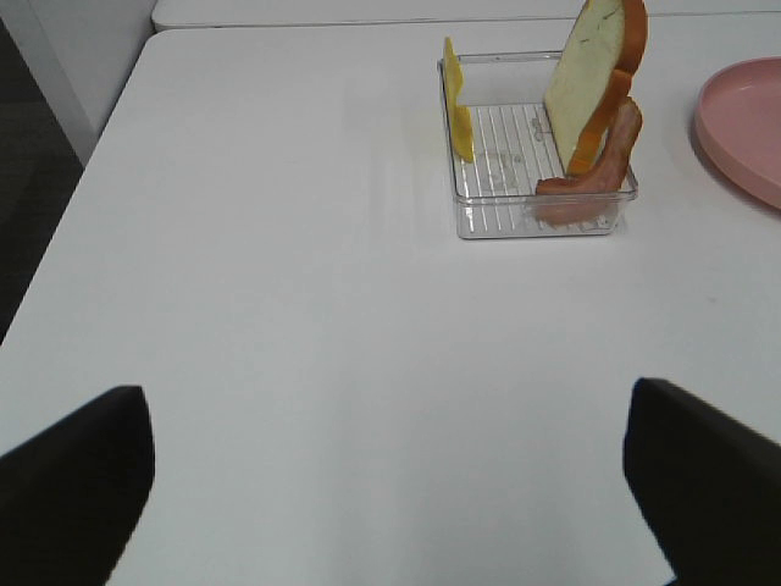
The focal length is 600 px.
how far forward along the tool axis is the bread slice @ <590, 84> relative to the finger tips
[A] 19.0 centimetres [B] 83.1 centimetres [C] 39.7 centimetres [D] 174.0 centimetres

C

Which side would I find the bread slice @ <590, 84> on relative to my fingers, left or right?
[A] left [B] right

B

